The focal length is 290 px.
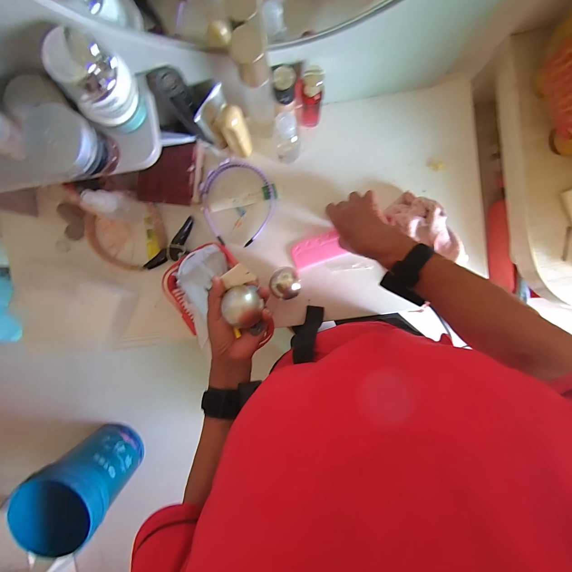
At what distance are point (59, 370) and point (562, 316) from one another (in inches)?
97.23

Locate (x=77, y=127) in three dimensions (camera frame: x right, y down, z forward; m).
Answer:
(-0.232, -0.177, 0.320)

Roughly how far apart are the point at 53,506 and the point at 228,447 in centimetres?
122.4

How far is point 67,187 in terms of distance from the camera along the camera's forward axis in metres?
0.52

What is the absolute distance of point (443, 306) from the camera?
1.173 ft

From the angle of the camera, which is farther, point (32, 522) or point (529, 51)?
point (32, 522)

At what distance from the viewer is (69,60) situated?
0.30m

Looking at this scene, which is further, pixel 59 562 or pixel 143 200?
pixel 59 562

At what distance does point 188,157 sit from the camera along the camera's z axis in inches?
19.22

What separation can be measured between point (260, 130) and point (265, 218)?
0.469ft

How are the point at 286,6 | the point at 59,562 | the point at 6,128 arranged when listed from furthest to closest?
the point at 59,562
the point at 286,6
the point at 6,128

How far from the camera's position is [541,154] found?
17.48 inches

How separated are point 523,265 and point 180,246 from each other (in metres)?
0.59

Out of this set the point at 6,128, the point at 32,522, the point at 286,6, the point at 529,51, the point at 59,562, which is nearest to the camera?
the point at 6,128

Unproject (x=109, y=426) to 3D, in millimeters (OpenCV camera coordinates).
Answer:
(-800, 638, 1299)

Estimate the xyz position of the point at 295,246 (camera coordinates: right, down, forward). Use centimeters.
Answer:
(1.7, -7.2, 52.1)

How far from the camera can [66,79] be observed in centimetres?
29.8

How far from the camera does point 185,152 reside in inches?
19.01

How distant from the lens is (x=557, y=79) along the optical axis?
35.8 cm

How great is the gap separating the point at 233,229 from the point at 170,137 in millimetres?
173

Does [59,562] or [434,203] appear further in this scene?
[59,562]

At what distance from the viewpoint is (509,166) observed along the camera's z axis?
0.48 meters

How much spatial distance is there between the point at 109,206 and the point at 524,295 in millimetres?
748
